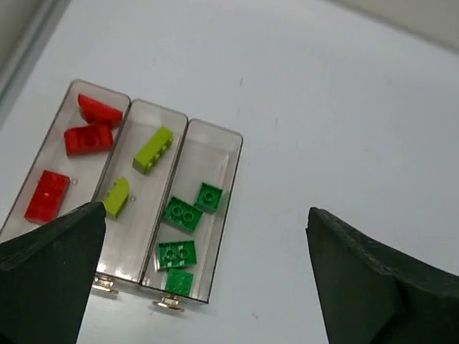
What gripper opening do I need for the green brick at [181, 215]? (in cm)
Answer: Around 4.8 cm
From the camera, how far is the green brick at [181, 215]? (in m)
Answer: Around 0.508 m
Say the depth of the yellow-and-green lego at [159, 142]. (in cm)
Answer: Around 51.7 cm
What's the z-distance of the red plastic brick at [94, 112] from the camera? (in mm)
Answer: Around 510 mm
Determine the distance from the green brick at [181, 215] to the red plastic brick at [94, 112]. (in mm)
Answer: Around 179 mm
